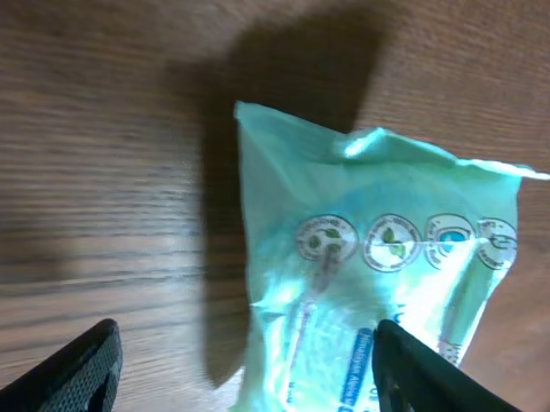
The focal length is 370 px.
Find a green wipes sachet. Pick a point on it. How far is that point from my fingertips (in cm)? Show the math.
Where the fingertips would meet: at (239, 341), depth ~ 9.5 cm
Green wipes sachet: at (379, 216), depth ~ 9.5 cm
Forward = object depth - fingertip depth = 9.5 - 9.5 = 0.0 cm
Right of the fingertips ~ 3.6 cm
Down from the fingertips ~ -3.2 cm
Straight-line distance = sqrt(forward**2 + right**2 + down**2) = sqrt(0.0**2 + 3.6**2 + (-3.2)**2) = 4.8 cm
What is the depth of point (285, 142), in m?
0.100
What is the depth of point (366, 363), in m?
0.100
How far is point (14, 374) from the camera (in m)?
0.107
